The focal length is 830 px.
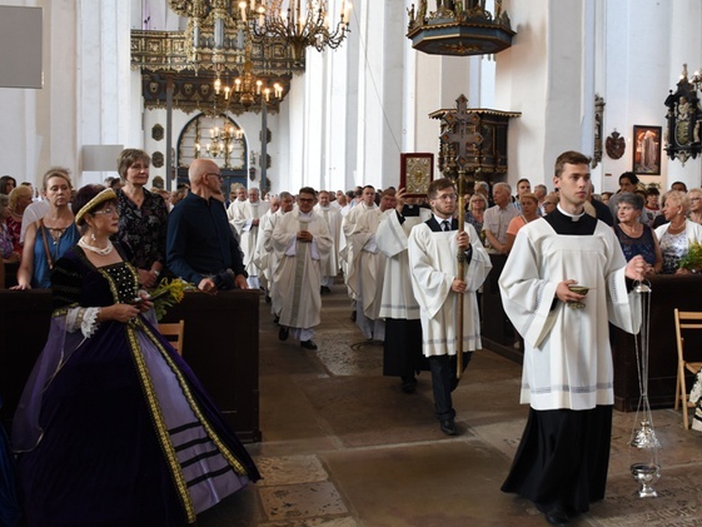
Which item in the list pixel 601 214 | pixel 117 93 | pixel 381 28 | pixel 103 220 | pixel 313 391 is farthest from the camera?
pixel 117 93

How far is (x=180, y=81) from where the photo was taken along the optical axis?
33.0m

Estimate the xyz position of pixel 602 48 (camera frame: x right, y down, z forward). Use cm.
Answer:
(711, -609, 2299)

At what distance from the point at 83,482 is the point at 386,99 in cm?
1533

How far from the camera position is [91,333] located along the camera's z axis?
423cm

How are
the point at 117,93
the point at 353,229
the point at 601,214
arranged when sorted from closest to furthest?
the point at 601,214 < the point at 353,229 < the point at 117,93

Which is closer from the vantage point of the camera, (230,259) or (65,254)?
(65,254)

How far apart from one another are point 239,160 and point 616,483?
1222 inches

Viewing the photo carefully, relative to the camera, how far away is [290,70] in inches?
1233

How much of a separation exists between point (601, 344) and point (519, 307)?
0.48 meters

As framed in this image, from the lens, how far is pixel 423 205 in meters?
8.00

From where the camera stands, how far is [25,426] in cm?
437

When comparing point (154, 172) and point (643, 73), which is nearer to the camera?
point (643, 73)

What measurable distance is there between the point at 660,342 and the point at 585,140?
1449 centimetres

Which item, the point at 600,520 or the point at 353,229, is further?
the point at 353,229

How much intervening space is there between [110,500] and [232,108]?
101 feet

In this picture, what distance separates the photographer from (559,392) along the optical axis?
4279mm

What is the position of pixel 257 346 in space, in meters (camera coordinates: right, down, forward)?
(-0.64, 0.57, 5.73)

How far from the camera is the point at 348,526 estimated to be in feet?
14.4

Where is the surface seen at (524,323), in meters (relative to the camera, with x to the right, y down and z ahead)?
(0.94, 0.33, 4.46)

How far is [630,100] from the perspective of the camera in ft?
77.8

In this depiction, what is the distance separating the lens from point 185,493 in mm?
4147

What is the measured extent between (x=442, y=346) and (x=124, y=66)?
20631 mm
